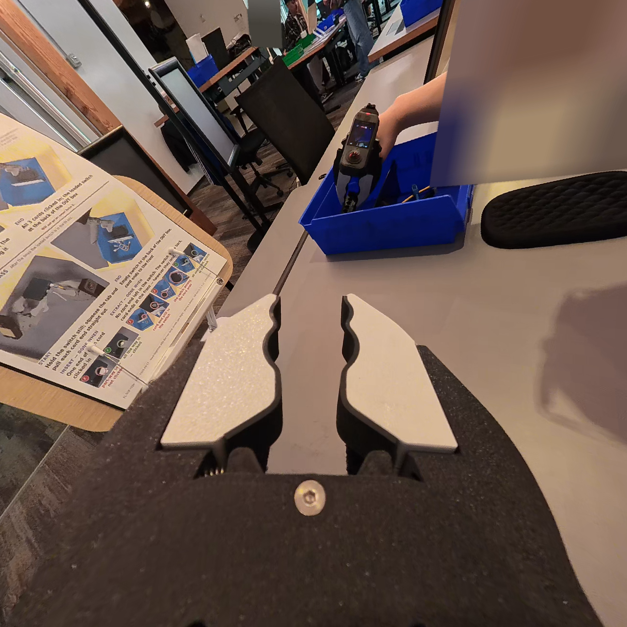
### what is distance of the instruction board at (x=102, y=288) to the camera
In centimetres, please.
36.7cm.

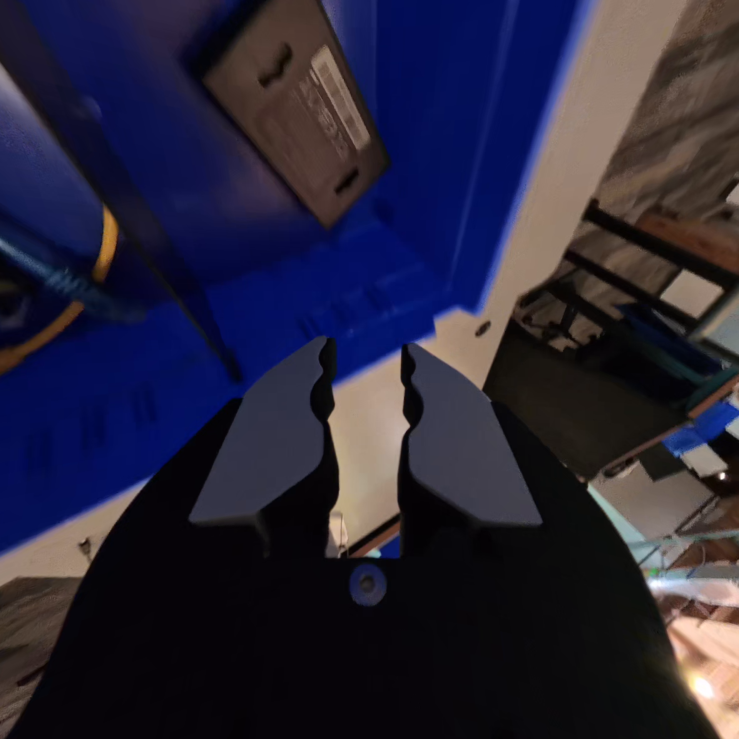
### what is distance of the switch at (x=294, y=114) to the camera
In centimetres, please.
13.7cm.

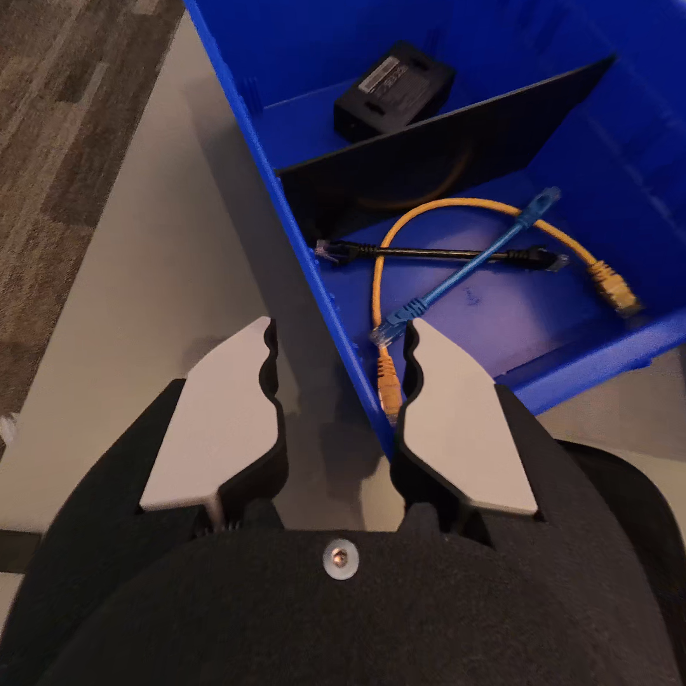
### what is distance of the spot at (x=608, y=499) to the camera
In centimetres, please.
16.7cm.

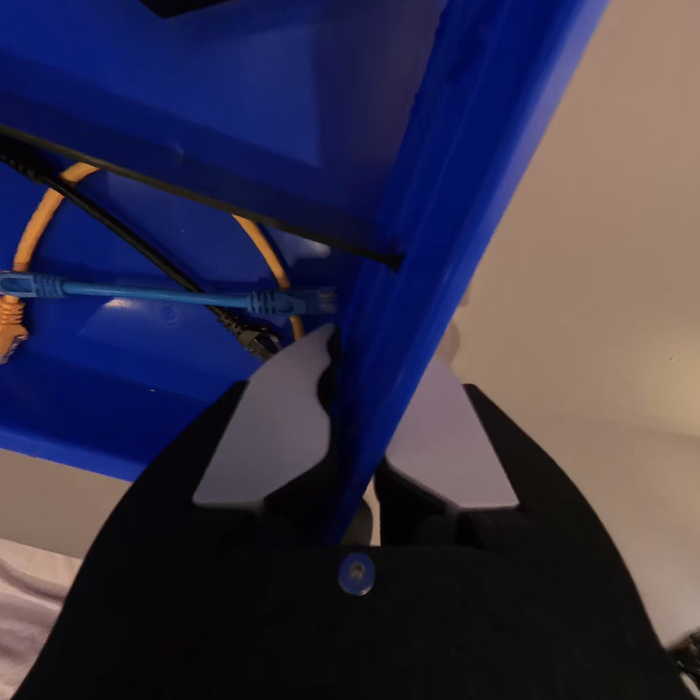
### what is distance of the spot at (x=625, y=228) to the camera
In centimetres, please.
13.4cm.

